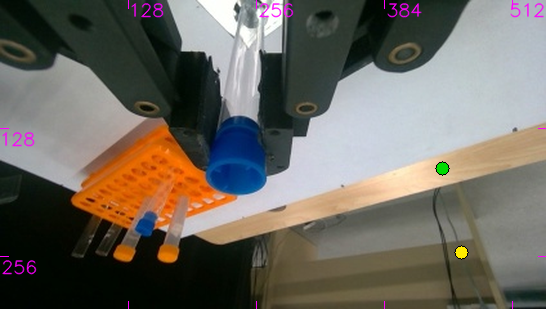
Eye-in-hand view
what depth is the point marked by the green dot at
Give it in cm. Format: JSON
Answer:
{"estimate_cm": 37.3}
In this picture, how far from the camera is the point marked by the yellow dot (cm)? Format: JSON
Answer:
{"estimate_cm": 125.8}
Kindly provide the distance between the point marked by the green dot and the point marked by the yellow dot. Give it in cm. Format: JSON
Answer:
{"estimate_cm": 116.6}
